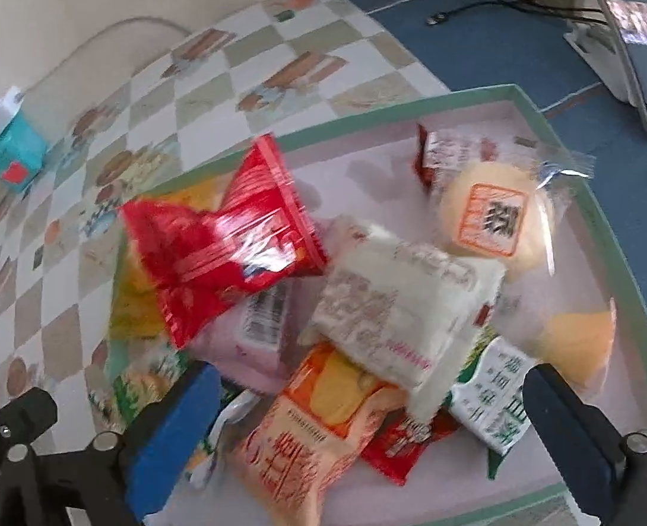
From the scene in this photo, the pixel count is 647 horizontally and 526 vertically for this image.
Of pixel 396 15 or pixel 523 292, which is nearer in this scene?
pixel 523 292

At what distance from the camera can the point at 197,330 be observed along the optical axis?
0.158m

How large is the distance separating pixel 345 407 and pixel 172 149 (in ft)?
0.913

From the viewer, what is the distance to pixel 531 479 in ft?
0.439

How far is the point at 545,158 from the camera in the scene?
142 millimetres

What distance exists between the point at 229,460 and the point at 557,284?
19.6 centimetres

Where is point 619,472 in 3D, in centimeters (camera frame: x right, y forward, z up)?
(5.9, 4.7, -4.4)

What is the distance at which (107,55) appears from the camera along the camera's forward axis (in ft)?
1.272

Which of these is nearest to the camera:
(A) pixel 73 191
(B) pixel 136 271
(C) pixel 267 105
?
(B) pixel 136 271

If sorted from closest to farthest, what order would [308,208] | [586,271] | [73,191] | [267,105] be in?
[586,271] < [308,208] < [267,105] < [73,191]

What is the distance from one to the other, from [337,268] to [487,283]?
0.061m

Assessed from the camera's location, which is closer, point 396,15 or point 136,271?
point 136,271

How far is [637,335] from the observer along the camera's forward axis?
0.426ft

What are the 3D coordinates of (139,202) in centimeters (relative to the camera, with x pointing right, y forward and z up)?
(-8.7, 15.4, 2.8)

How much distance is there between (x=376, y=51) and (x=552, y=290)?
0.834 ft

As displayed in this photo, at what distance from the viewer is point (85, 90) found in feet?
1.348

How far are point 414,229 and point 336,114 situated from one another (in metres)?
0.123

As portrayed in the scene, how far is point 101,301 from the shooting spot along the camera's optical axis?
26.0 centimetres

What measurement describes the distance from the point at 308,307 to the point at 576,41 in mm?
347

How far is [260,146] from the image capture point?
0.553 feet

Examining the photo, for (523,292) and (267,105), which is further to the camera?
(267,105)

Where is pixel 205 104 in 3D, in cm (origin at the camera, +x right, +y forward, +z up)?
(-12.0, 32.4, 15.4)

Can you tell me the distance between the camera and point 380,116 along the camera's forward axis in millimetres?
220
